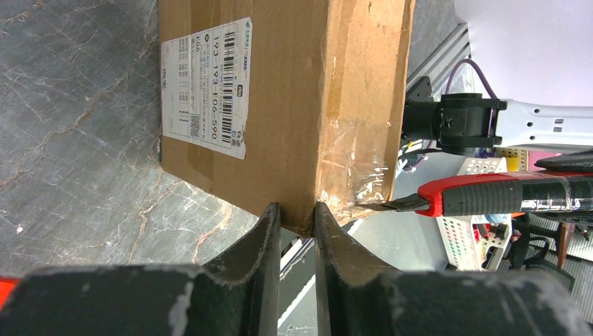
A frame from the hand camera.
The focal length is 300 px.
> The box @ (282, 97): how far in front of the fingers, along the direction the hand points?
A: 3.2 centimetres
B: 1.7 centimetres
A
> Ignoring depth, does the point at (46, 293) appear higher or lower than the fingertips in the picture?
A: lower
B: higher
A
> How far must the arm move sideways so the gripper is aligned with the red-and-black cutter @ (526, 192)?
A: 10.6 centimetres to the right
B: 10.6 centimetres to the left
A
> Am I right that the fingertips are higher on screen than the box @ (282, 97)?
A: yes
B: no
B
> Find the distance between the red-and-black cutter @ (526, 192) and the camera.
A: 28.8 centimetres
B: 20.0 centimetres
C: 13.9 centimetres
C
